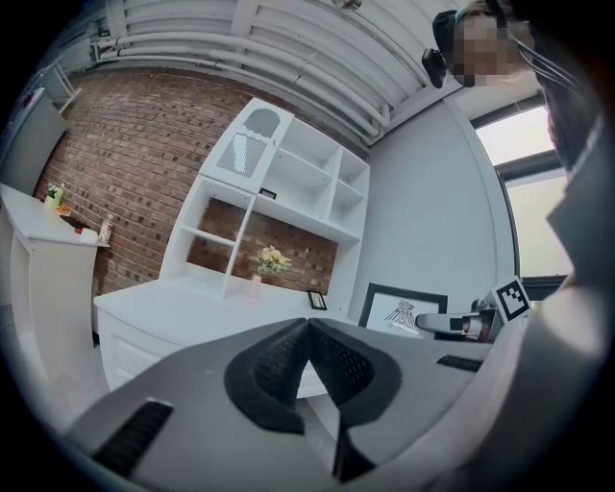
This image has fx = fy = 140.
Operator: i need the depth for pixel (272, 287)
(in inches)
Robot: Around 34.3 in
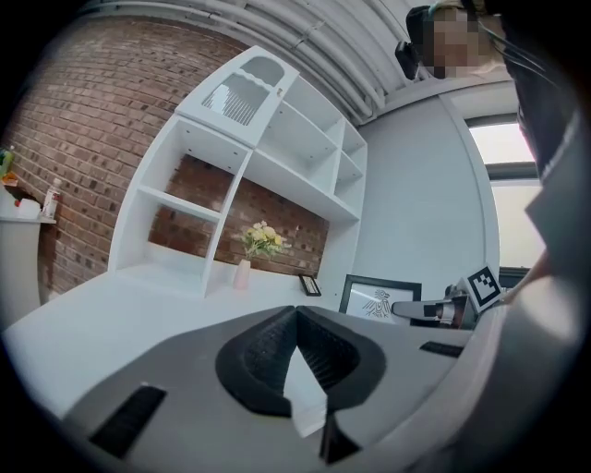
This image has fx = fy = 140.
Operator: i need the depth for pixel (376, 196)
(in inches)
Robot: Around 43.3 in
